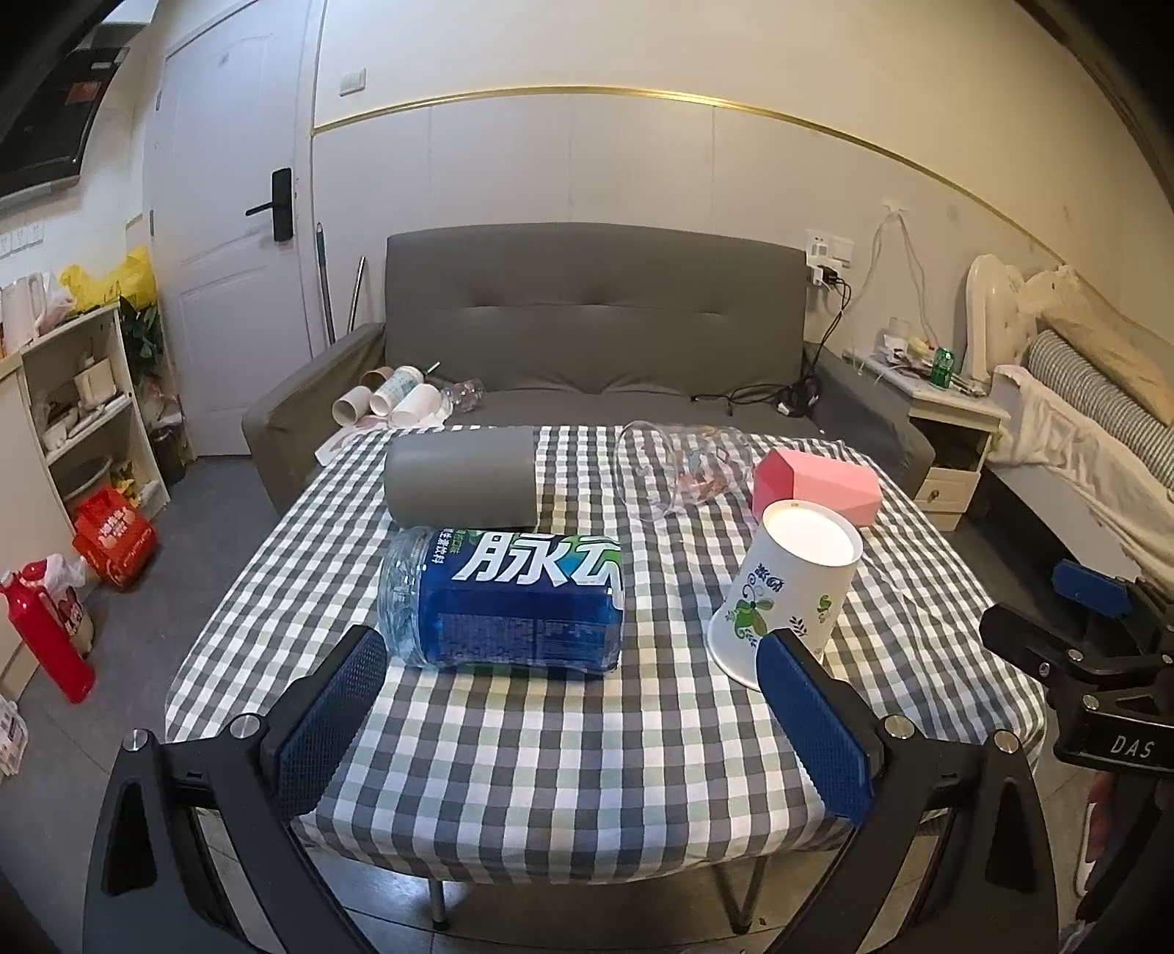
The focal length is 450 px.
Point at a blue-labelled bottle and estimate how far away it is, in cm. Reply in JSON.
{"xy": [462, 597], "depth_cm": 18.2}
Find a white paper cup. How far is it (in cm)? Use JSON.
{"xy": [352, 405], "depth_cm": 95.9}
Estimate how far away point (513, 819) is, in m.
0.153
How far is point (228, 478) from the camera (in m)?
1.379
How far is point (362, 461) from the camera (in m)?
0.405
